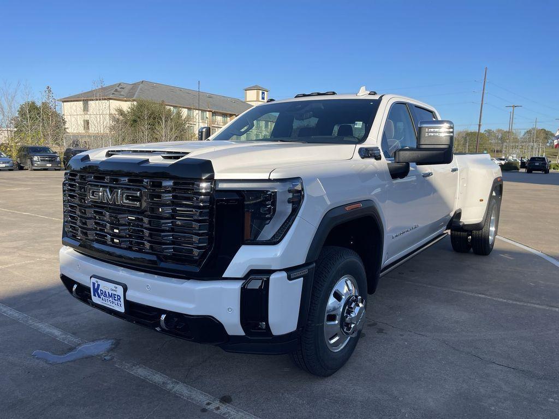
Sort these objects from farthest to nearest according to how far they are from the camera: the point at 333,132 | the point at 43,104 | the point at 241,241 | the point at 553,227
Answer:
1. the point at 43,104
2. the point at 553,227
3. the point at 333,132
4. the point at 241,241

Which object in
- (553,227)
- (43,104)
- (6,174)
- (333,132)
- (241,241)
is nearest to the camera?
(241,241)

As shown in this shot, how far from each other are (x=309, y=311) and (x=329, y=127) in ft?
6.16

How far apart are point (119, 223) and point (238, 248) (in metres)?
0.83

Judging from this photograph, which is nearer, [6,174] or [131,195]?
[131,195]

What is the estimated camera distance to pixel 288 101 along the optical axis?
14.8 feet

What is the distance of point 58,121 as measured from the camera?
40.3 m

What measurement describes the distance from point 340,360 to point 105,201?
6.05ft

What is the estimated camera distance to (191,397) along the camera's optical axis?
8.92 feet

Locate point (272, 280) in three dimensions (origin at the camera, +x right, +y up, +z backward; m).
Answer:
(-0.04, -0.37, -2.29)

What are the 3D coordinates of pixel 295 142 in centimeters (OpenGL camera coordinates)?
(13, 57, -371)

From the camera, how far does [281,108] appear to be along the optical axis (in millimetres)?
4418

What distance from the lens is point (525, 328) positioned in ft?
12.5

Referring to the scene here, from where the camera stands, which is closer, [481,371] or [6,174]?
[481,371]

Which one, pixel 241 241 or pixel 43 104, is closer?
pixel 241 241

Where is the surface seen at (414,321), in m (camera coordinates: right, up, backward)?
(1.21, -1.00, -3.95)

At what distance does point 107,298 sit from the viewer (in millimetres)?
2756

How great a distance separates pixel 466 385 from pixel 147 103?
4334 cm

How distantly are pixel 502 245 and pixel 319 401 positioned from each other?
5774 millimetres

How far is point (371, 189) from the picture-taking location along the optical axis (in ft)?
10.5

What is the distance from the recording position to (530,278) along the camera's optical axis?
17.5 ft

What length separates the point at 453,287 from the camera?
493cm

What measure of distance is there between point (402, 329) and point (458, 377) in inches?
32.3
